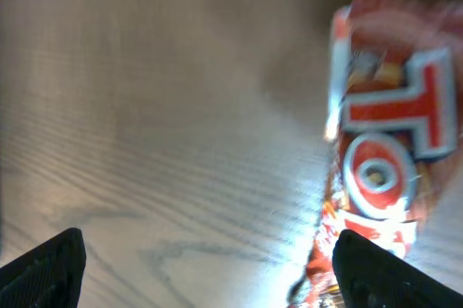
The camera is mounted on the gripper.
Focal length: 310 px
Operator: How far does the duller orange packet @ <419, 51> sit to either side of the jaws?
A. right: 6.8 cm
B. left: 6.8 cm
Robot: A.
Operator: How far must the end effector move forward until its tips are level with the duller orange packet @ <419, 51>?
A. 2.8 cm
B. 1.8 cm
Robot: A.
